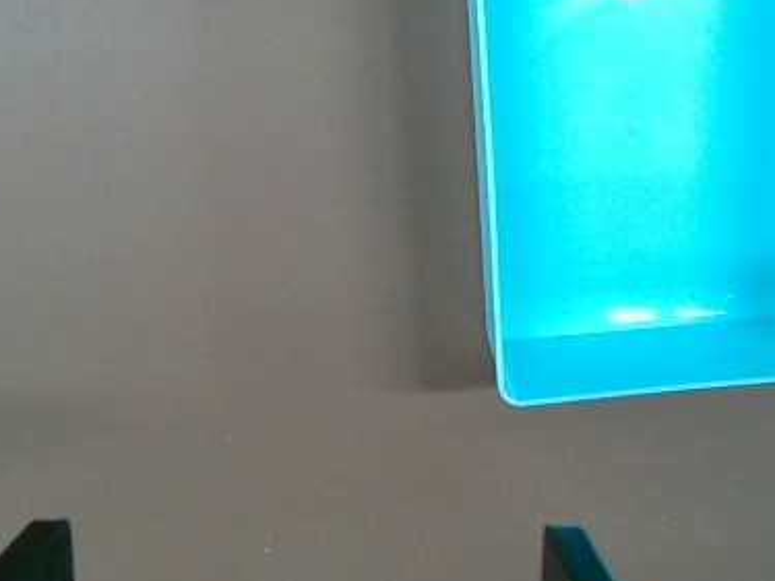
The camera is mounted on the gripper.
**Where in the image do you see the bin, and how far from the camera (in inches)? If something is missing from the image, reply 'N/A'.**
(x=674, y=362), 21.0 in

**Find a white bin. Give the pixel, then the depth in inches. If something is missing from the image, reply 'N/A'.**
N/A

